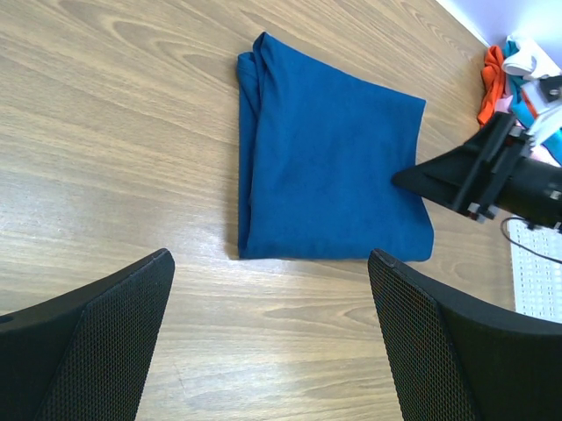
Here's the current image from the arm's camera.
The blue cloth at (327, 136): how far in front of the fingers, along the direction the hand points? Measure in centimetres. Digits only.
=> 21.3
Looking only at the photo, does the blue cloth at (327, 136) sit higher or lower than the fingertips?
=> higher
